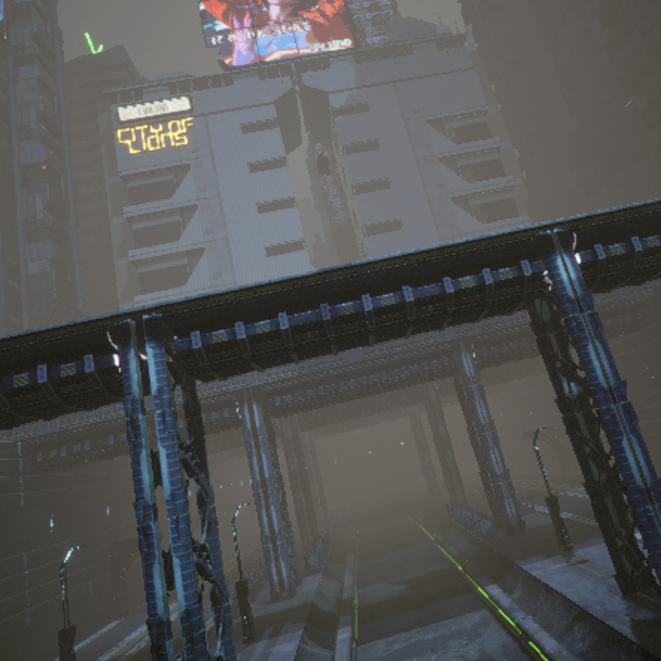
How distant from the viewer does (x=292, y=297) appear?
49.3 ft

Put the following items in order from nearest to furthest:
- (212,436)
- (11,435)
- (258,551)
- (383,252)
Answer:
1. (11,435)
2. (212,436)
3. (258,551)
4. (383,252)

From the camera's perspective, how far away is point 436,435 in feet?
149

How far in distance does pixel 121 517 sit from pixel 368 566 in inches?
764

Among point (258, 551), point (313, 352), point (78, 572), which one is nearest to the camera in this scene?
point (313, 352)

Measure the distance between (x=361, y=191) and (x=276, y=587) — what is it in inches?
1884

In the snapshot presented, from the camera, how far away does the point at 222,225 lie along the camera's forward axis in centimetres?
6106

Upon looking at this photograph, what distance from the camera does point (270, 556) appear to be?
27.3m

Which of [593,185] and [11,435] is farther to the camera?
[593,185]

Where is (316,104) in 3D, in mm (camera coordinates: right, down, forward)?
(-1638, -32372, 68830)

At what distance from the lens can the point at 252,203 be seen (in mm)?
61673

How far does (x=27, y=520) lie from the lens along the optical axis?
94.2ft

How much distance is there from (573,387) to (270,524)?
2103 cm

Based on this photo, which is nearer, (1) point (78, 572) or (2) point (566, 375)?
(2) point (566, 375)

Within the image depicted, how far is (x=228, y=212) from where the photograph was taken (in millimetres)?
61526

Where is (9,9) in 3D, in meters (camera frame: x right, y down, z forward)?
(-39.91, -40.54, 64.93)

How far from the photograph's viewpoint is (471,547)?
2953 centimetres

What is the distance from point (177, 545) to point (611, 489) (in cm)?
1393

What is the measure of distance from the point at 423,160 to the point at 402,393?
3408cm

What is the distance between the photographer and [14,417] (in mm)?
16050

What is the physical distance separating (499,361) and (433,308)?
1683 centimetres

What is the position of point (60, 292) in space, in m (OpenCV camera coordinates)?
(-28.95, -4.18, 55.43)

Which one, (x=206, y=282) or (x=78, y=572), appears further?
(x=206, y=282)
